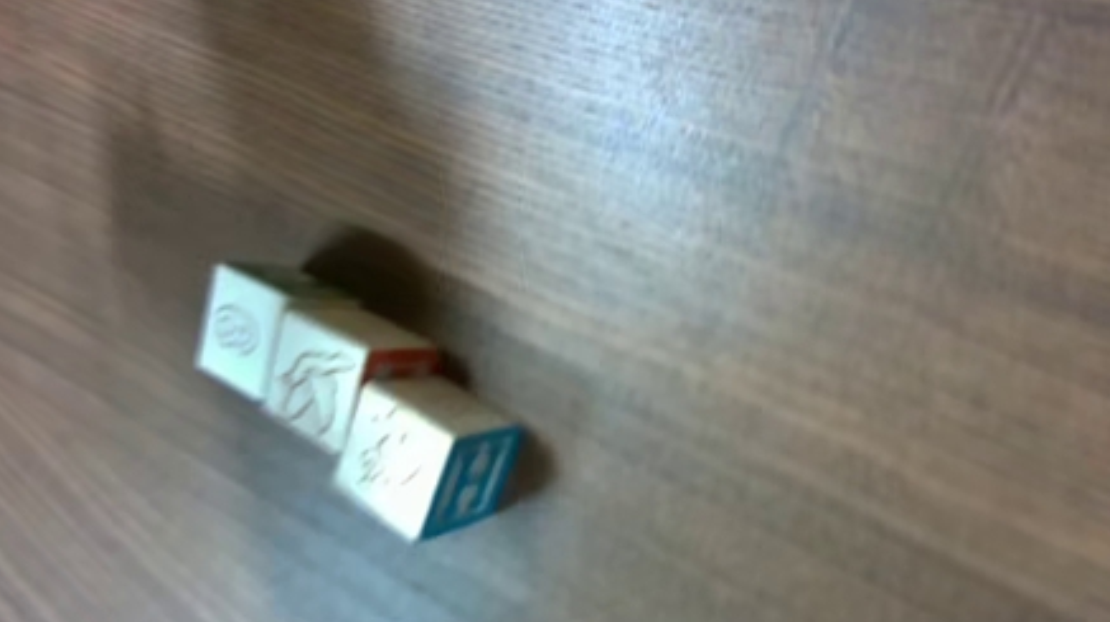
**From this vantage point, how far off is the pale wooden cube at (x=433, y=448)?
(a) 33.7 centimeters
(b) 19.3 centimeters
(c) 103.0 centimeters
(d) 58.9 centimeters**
b

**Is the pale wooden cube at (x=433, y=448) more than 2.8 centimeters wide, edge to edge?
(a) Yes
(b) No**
a

